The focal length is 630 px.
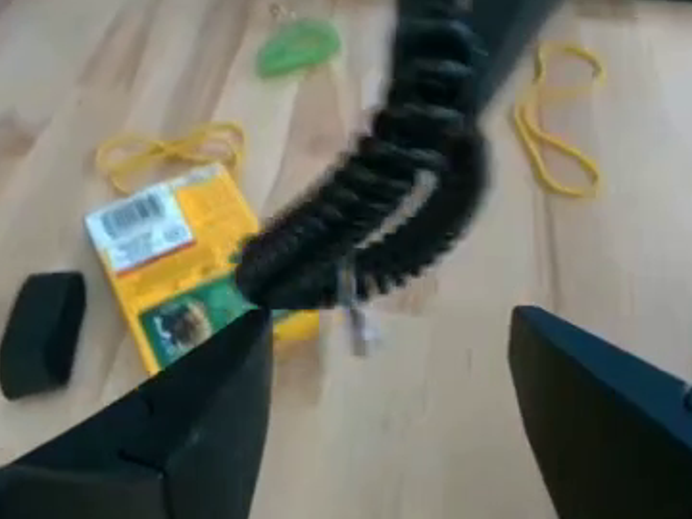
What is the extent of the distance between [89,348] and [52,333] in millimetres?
23

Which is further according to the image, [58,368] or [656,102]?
[656,102]

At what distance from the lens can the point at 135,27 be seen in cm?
40.3

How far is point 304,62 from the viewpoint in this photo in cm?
37.9

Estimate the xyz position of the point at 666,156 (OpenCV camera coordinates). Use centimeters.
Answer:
(17.6, -5.7, 34.0)

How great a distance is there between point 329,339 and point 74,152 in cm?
17.8

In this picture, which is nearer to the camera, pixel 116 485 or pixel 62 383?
pixel 116 485

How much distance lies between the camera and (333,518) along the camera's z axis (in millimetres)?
229

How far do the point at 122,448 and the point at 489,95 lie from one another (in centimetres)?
6.8

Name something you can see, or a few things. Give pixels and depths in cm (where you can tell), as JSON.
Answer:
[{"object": "twisted black rubber band", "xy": [379, 212]}, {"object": "small black block", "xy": [45, 327], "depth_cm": 24.6}, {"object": "yellow crayon box", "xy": [168, 270], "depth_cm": 27.7}]

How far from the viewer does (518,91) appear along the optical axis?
14.58 inches

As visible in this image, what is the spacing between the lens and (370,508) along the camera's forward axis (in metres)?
0.231

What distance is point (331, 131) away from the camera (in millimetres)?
347

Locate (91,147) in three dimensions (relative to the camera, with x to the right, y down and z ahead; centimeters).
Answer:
(-13.8, -6.1, 33.7)

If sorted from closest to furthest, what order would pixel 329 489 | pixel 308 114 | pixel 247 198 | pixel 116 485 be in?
pixel 116 485, pixel 329 489, pixel 247 198, pixel 308 114

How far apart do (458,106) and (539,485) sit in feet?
0.634

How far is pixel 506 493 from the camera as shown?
0.772ft

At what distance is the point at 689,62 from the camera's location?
1.276 feet
